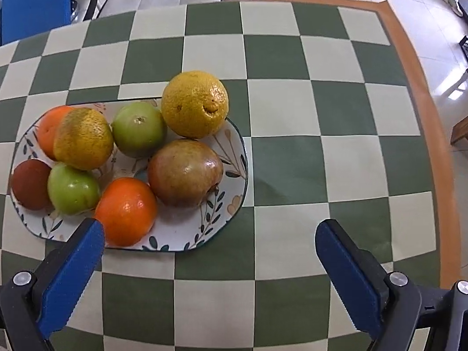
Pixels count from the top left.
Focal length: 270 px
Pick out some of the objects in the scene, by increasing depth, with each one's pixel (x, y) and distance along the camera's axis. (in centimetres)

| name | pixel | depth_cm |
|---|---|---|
| orange fruit | [126, 210] | 20.5 |
| yellow citrus fruit | [84, 139] | 20.7 |
| brown round fruit | [181, 173] | 21.2 |
| yellow citrus fruit | [194, 104] | 21.7 |
| green apple | [71, 190] | 22.4 |
| brown round fruit | [28, 180] | 22.9 |
| green apple | [139, 128] | 23.4 |
| orange fruit | [47, 127] | 24.7 |
| oval floral plate | [173, 229] | 24.9 |

